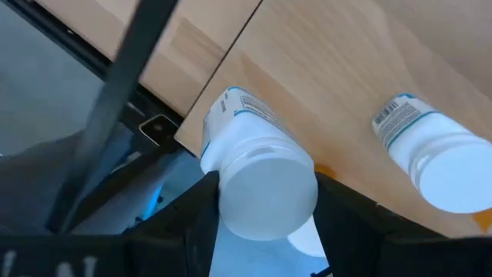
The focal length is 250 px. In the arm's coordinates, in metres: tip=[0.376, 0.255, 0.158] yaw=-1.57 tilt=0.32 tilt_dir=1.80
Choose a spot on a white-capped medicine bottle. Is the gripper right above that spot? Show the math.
White-capped medicine bottle: pixel (265, 185)
Where the gripper would land: (270, 180)
Offset right in the image ~ 0.002 m
Offset up in the image ~ 0.011 m (measured parallel to the ground, though from here the point appears below the landing spot)
Image right, in the arm's axes = (cos(yaw), sin(yaw)) = (cos(-1.57), sin(-1.57)) = (0.001, -1.000)
Image up, in the arm's axes = (-sin(yaw), cos(yaw)) = (1.000, 0.001)
Move = offset right * image right + offset up * image up = 0.002 * (0.001, -1.000) + 0.011 * (1.000, 0.001) = (0.011, -0.002) m
New position = tip + move = (0.376, 0.255) + (0.011, -0.002) = (0.387, 0.253) m
Length of the move = sqrt(0.011**2 + (-0.002)**2) = 0.011 m
Lined up (within 0.02 m)? 0.011 < 0.02, so yes
